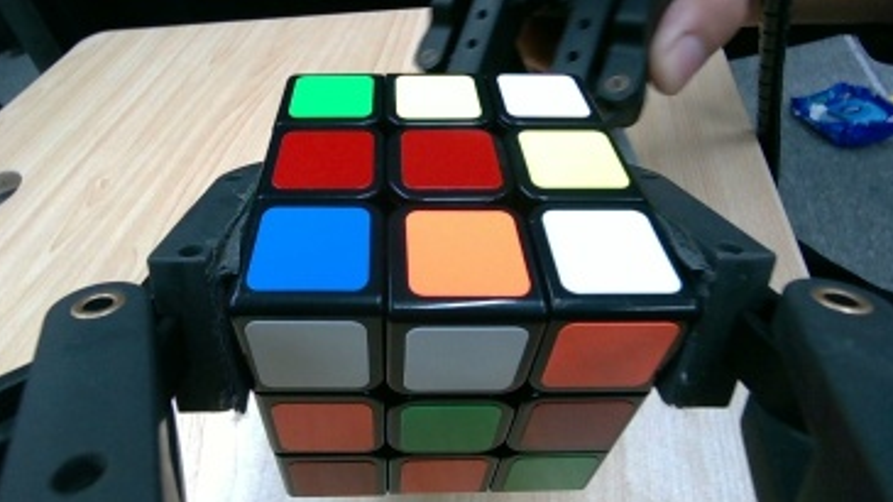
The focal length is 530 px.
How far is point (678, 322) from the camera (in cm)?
6.8
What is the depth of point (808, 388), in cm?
5.6
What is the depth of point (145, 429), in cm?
5.1
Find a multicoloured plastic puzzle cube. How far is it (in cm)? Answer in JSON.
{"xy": [463, 309], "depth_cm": 6.7}
